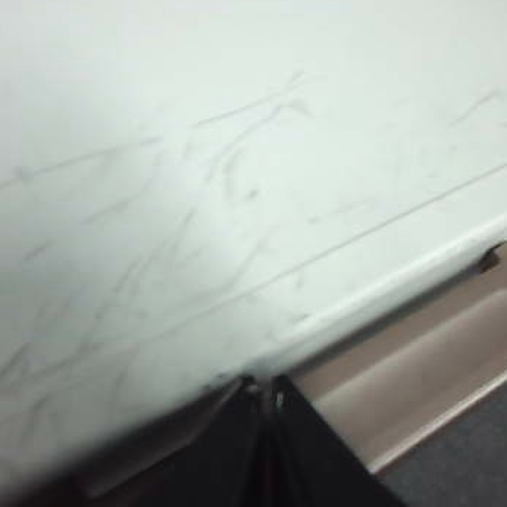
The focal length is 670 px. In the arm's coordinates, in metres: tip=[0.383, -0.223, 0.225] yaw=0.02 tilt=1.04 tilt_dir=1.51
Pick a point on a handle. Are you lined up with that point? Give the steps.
Handle: at (447, 354)
Going straight down, the gripper lands at: (267, 372)
Offset right in the image ≈ 0.041 m
Offset up in the image ≈ 0.010 m
Image right, in the arm's axes = (cos(yaw), sin(yaw)) = (cos(0.02), sin(0.02)) = (1.000, 0.020)
Image up, in the arm's axes = (-sin(yaw), cos(yaw)) = (-0.020, 1.000)
Move = offset right * image right + offset up * image up = 0.041 * (1.000, 0.020) + 0.010 * (-0.020, 1.000) = (0.041, 0.011) m
Goal = tip + move = (0.383, -0.223) + (0.041, 0.011) = (0.424, -0.212) m
Distance to move = sqrt(0.041^2 + 0.011^2) = 0.042 m
Lined up (within 0.02 m)? 0.042 >= 0.02, so no
